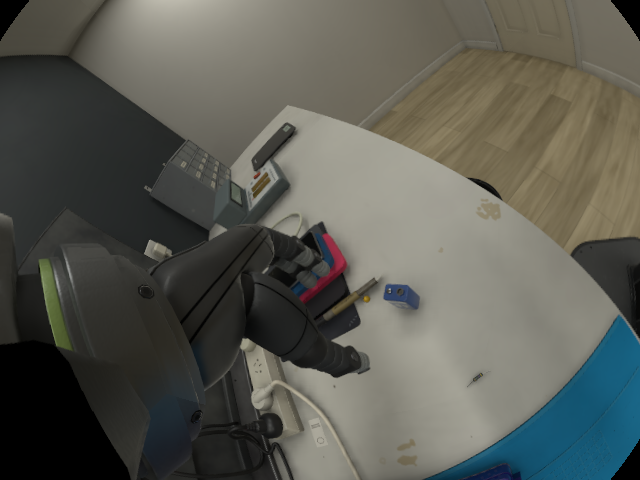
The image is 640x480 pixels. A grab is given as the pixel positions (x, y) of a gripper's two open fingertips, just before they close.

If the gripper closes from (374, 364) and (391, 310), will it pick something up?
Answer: No

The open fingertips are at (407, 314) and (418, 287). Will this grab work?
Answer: Yes

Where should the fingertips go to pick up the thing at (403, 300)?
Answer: [[400, 316], [407, 281]]

